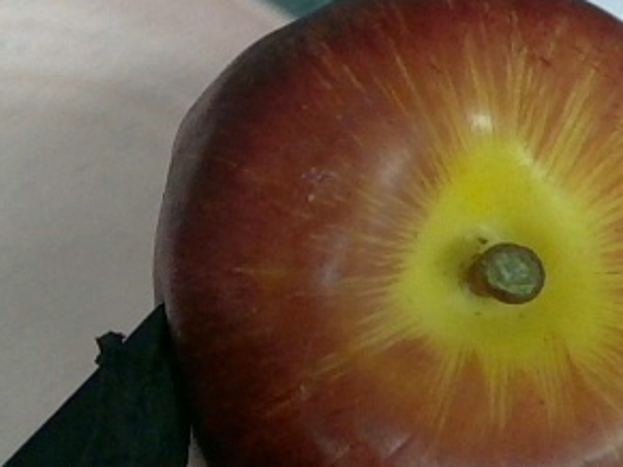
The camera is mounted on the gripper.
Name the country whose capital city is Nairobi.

Nairobi is the capital of Kenya.

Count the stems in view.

One

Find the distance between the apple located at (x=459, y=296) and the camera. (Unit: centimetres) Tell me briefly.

Approximately 8.5 cm.

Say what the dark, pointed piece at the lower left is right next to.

The dark, pointed piece is right next to the apple.

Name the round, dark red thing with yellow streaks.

An apple

